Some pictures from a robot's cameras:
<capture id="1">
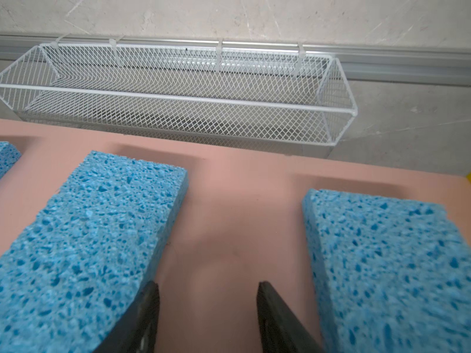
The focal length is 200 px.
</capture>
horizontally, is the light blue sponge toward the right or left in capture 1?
right

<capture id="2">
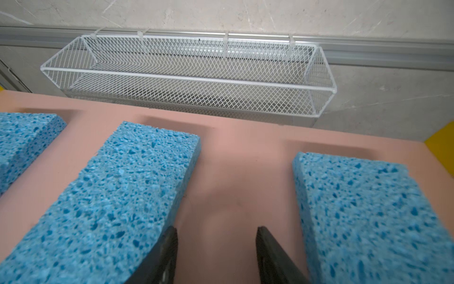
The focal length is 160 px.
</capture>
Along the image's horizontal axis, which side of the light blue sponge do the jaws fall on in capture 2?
left

